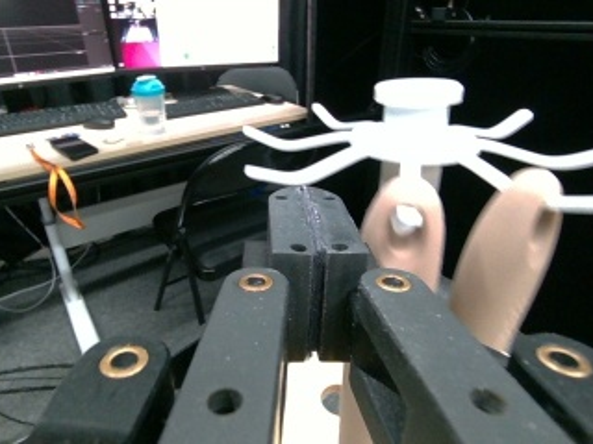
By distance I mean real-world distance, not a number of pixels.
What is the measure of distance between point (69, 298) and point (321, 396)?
138.6cm

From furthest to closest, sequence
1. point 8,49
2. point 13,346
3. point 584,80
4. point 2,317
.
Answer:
point 2,317
point 13,346
point 8,49
point 584,80

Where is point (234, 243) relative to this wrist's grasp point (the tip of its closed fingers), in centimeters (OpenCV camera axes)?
(-19.7, 6.4, 112.6)

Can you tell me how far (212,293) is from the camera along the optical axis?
5.635 ft

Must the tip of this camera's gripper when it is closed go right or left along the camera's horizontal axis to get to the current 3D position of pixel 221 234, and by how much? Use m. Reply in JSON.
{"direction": "left", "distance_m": 0.244}

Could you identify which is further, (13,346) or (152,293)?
(152,293)

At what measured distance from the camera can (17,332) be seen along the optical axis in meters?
1.457

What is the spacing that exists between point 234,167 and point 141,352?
3.337ft

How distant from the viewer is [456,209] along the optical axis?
1.439m

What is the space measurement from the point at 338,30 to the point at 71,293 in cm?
138.9

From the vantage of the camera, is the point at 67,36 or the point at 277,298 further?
the point at 67,36

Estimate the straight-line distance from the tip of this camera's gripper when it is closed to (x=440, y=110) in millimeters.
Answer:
55

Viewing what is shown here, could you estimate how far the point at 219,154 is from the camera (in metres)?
0.974

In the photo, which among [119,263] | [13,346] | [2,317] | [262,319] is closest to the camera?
[262,319]

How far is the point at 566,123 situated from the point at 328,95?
68.8cm

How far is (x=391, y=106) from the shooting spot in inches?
4.97

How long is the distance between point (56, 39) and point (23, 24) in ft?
0.310

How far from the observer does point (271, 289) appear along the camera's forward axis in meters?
0.076

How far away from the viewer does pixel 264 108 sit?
1.458 metres

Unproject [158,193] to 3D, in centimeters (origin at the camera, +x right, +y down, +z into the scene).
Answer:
(-58.7, -12.2, 167.7)

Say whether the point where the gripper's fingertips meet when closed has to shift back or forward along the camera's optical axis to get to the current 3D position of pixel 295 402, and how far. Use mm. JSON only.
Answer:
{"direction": "forward", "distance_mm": 409}

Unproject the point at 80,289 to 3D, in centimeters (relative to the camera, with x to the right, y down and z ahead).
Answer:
(-94.3, 29.5, 169.9)

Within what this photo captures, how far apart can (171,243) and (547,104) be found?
1126mm

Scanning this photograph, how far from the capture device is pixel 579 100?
105.1 cm

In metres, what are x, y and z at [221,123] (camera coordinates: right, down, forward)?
(-0.242, -0.318, 1.279)

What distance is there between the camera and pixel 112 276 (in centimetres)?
178.6
